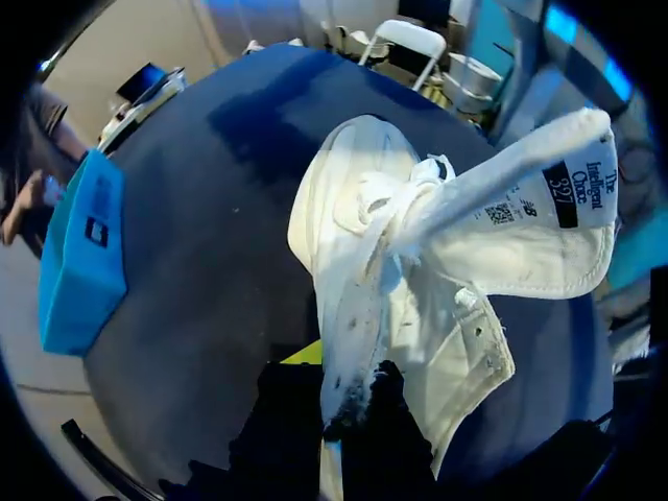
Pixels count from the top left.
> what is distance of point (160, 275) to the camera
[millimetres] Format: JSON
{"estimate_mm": 250}
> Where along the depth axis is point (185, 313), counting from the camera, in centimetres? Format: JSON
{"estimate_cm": 23.0}
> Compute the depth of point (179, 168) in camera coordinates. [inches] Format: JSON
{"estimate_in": 12.5}
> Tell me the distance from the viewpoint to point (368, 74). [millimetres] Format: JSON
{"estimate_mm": 367}
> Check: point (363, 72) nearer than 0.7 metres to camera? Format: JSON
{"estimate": true}
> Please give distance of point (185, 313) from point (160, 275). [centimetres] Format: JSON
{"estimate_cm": 8.1}
